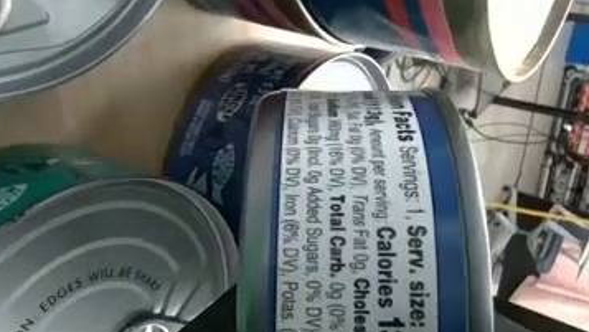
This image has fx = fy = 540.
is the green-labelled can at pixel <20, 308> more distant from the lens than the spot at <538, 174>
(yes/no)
No

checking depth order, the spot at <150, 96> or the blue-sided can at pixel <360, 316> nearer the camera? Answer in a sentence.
Comparing the spot at <150, 96> with the blue-sided can at pixel <360, 316>, the nearer to the camera is the blue-sided can at pixel <360, 316>.

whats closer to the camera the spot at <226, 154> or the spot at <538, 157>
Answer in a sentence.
Between the spot at <226, 154> and the spot at <538, 157>, the lens is nearest to the spot at <226, 154>.

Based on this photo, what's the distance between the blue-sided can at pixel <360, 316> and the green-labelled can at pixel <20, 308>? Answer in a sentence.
Measured in 3D, the distance from the blue-sided can at pixel <360, 316> to the green-labelled can at pixel <20, 308> is 5.9 centimetres.

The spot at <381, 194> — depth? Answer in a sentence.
The depth of the spot at <381, 194> is 8.3 centimetres.

